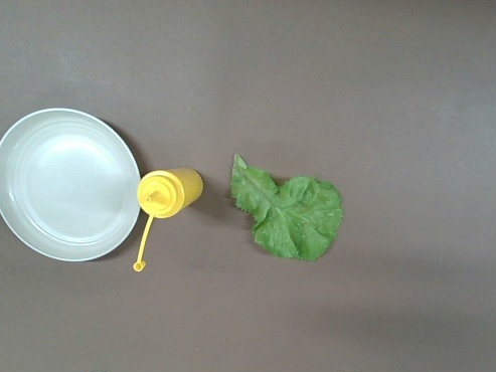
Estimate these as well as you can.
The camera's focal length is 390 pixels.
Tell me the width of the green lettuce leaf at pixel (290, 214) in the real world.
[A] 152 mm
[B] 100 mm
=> B
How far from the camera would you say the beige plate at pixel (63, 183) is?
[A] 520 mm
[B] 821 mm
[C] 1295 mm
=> A
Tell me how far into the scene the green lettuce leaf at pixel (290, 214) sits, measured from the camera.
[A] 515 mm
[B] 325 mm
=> A
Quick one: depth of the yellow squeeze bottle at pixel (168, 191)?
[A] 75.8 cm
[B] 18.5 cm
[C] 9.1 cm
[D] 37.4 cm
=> D
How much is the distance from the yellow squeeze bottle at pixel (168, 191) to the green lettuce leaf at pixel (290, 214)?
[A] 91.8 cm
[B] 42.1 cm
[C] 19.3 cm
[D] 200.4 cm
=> C
